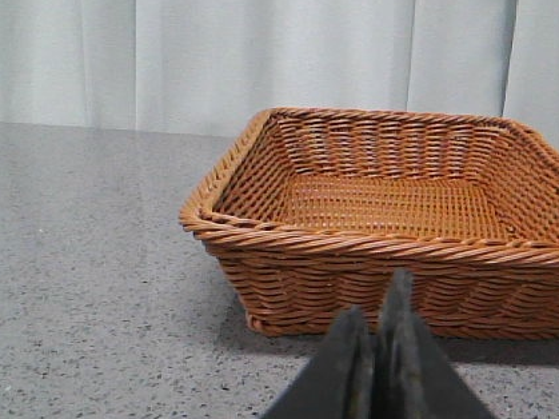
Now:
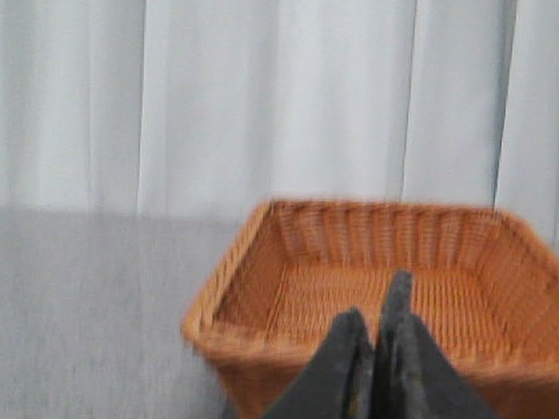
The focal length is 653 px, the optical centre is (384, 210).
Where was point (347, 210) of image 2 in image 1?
[351, 118]
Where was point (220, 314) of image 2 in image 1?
[220, 207]
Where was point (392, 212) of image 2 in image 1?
[398, 120]
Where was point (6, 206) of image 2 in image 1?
[0, 119]
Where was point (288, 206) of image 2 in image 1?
[289, 114]
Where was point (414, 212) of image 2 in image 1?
[420, 121]
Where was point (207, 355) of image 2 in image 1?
[207, 242]
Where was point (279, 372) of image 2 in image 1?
[282, 259]
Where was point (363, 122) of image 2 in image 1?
[366, 30]
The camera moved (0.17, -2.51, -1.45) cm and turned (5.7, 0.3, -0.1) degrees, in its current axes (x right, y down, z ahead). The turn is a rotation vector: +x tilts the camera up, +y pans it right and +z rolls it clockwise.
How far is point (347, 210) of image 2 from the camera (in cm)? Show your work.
Match in image 1: (351, 118)
Lens distortion: small
Corrected for the turn = (351, 118) rotated by (-5.7, -0.3, 0.1) degrees = (348, 183)
Parallax in y = 183 - 210 = -27 px
Pixels from centre = 183 - 210 = -27 px
Depth = (focal length * move down - pixels from centre * move ahead) / parallax = (653 * (-2.51) - (-27) * (-1.45)) / (-27) = (-1639.03 - 39.15) / (-27) = -1678.18 / (-27) = 62.2 cm
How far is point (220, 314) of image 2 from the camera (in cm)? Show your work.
Match in image 1: (220, 207)
Lens distortion: small
Corrected for the turn = (220, 207) rotated by (-5.7, -0.3, 0.1) degrees = (216, 272)
Parallax in y = 272 - 314 = -42 px
Pixels from centre = 272 - 210 = 62 px
Depth = (focal length * move down - pixels from centre * move ahead) / parallax = (653 * (-2.51) - 62 * (-1.45)) / (-42) = (-1639.03 - (-89.9)) / (-42) = -1549.13 / (-42) = 36.9 cm
